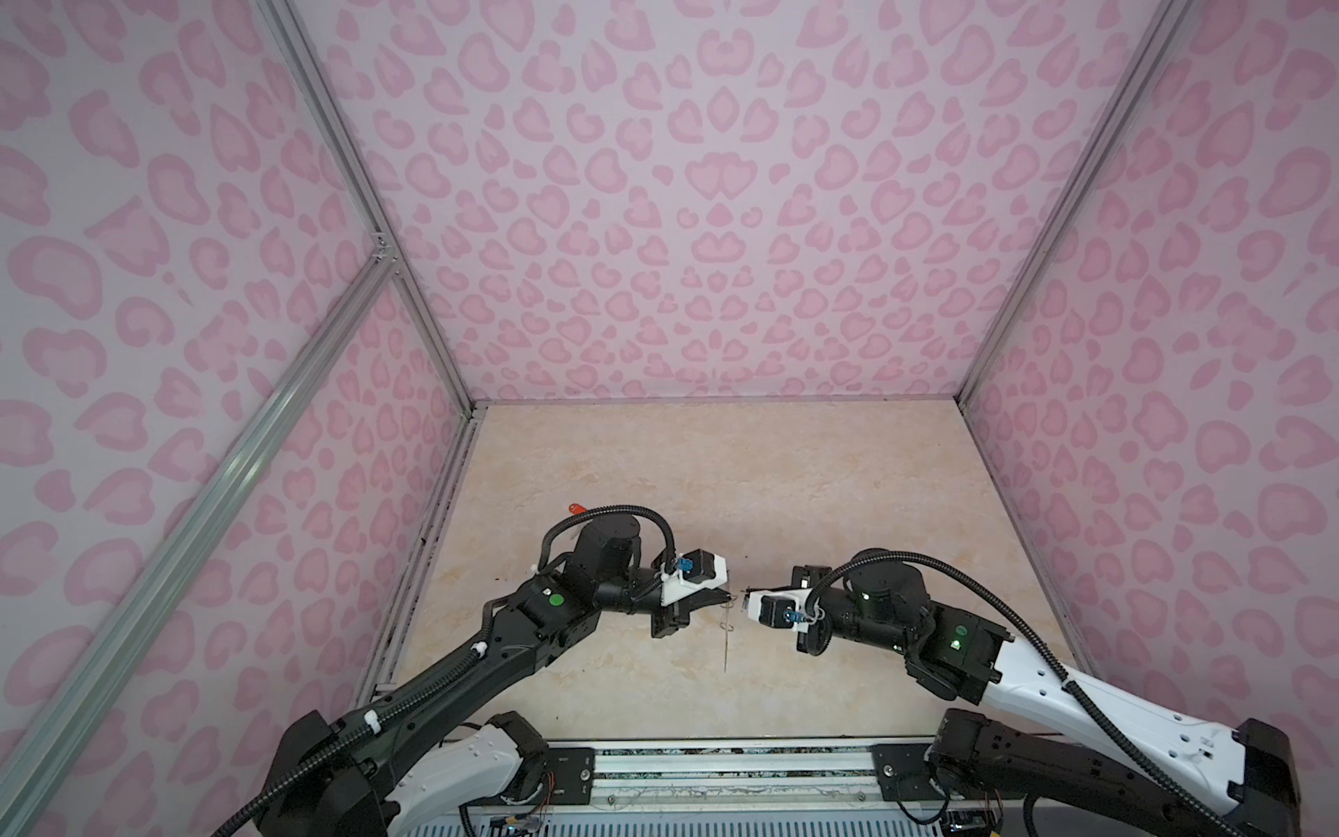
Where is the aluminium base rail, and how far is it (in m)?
(811, 775), 0.759 m
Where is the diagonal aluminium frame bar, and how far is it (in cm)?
(379, 266), 90.0 cm
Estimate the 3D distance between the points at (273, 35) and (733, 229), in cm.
70.2
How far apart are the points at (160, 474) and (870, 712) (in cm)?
96.2
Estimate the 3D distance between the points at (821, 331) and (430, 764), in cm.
98.7
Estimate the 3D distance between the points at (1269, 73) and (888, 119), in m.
0.428
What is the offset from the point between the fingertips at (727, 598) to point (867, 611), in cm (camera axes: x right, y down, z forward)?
13.9, -2.8, -14.3
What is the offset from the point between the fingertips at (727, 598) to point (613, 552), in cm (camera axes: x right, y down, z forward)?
-13.6, -8.8, -12.5
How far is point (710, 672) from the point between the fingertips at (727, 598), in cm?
21.9
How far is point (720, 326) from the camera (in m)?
1.110
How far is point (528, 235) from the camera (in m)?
0.951
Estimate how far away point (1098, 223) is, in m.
0.860
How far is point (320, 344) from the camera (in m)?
0.764
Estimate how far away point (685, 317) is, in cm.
109.3
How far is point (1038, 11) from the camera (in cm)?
71.9
